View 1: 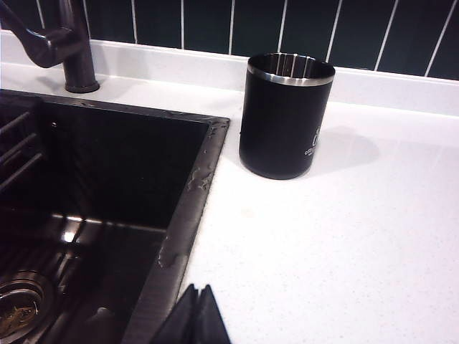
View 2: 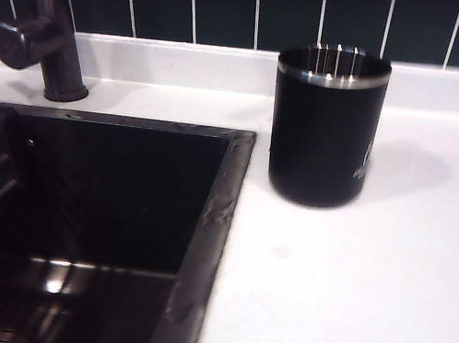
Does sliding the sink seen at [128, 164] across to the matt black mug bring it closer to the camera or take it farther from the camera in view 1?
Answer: closer
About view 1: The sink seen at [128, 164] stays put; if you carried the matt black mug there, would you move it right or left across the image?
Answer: left
